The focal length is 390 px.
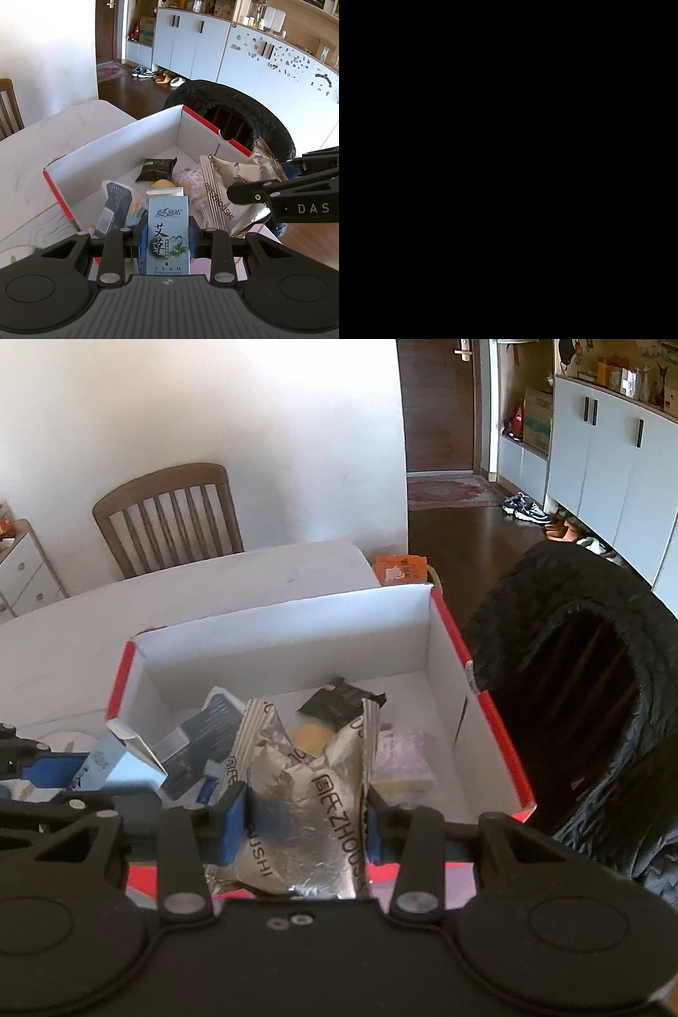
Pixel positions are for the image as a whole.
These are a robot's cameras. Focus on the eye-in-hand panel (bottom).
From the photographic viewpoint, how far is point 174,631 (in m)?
0.330

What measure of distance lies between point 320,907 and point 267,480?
128.2cm

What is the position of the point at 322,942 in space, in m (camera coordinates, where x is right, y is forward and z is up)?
(-0.002, 0.047, -0.038)

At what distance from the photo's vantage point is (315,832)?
0.113m

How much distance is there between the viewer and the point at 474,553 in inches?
77.99

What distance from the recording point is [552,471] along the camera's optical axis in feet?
6.337

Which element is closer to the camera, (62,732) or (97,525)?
(62,732)

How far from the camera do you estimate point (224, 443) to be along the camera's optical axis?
101.3cm

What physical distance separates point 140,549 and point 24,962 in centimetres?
138.6

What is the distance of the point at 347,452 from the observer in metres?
1.107

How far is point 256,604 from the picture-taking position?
0.519 metres

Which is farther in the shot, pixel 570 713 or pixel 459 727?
pixel 570 713

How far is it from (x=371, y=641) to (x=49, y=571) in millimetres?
1362

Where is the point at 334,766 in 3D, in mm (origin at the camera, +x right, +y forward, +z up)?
(-1, 120, -27)

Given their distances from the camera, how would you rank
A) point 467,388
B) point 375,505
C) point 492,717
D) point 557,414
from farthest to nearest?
point 467,388 > point 557,414 > point 375,505 > point 492,717

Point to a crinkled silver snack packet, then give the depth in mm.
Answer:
(306, 811), 115 mm

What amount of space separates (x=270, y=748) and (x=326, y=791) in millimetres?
24

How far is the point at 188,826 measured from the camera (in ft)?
0.256
